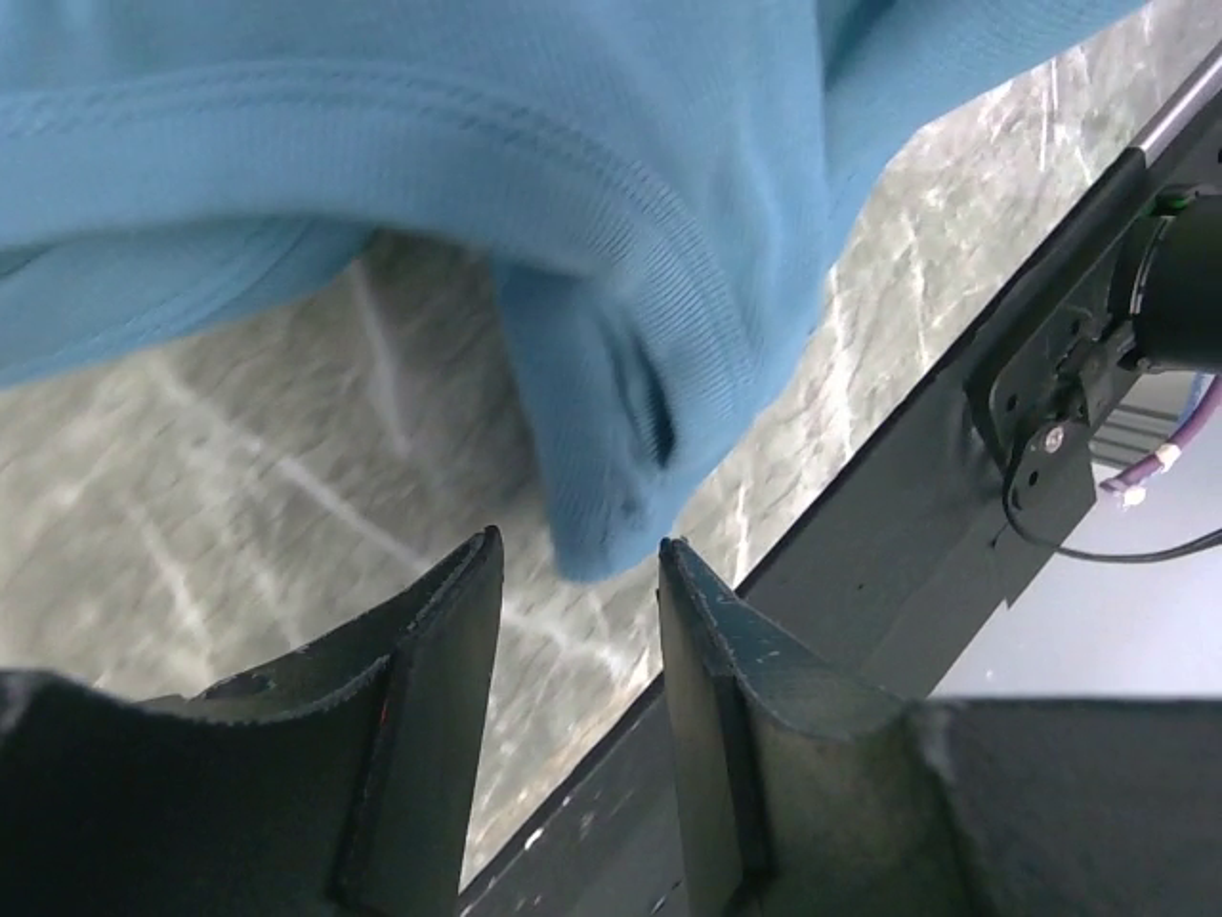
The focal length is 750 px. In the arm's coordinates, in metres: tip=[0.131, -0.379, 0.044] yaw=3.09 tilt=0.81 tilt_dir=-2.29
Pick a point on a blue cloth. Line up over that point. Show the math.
Blue cloth: at (659, 167)
Spot straight below the gripper: (542, 529)
Error right in the image ≈ -0.001 m
Error up in the image ≈ 0.070 m
Image right, in the arm's axes = (cos(yaw), sin(yaw)) = (cos(3.09), sin(3.09)) = (-0.999, 0.052)
Image up, in the arm's axes = (-sin(yaw), cos(yaw)) = (-0.052, -0.999)
Move = error right × image right + error up × image up = -0.001 × (-0.999, 0.052) + 0.070 × (-0.052, -0.999) = (-0.003, -0.070) m
New position = tip + move = (0.131, -0.379) + (-0.003, -0.070) = (0.128, -0.449) m
Length of the move = √((-0.003)² + (-0.070)²) = 0.070 m
Lined up before moving (within 0.02 m)? 0.070 ≥ 0.02, so no
